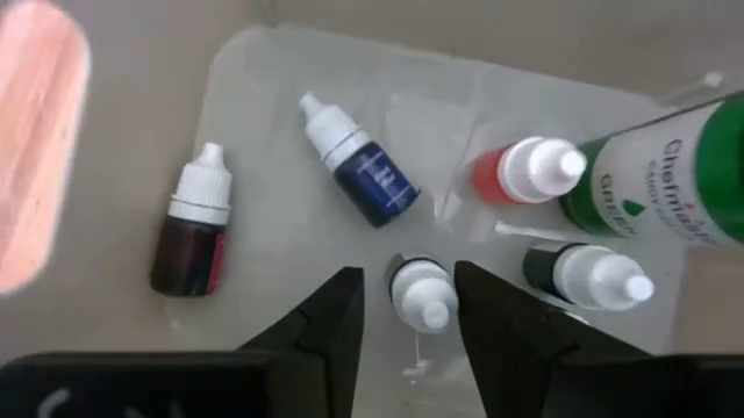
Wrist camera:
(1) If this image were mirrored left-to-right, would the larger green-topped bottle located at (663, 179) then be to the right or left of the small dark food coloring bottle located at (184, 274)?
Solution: Left.
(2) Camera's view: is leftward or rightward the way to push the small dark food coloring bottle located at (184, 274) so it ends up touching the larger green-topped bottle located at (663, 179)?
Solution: Rightward.
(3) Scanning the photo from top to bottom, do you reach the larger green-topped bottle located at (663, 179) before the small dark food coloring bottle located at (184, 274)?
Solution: Yes.
